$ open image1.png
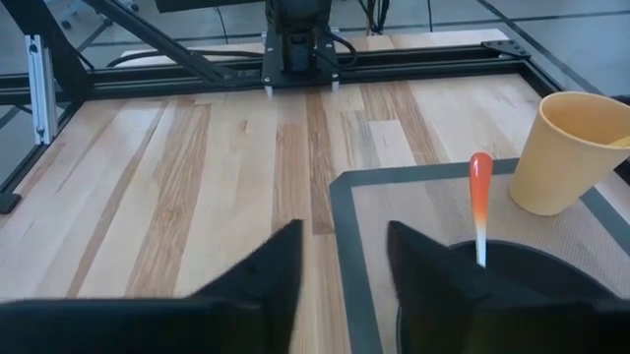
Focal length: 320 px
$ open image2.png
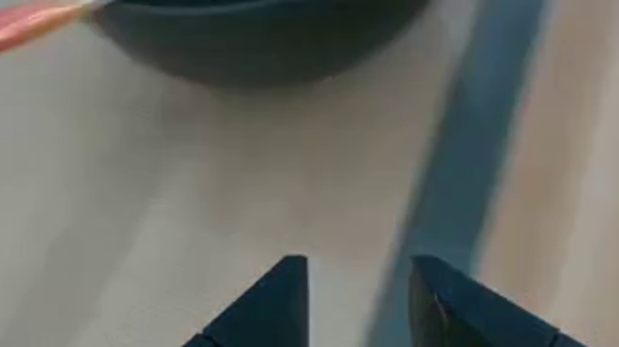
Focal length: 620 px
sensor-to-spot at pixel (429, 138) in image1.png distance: 42.2 centimetres.
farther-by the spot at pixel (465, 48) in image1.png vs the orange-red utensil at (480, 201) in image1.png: 32.1 centimetres.
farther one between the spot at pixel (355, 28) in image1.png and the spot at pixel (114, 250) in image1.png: The spot at pixel (355, 28) in image1.png.
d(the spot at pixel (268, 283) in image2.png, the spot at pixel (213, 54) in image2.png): 8.5 centimetres.
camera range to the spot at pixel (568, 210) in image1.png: 33.1 centimetres.
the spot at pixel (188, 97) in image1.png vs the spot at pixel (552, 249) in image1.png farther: The spot at pixel (188, 97) in image1.png.
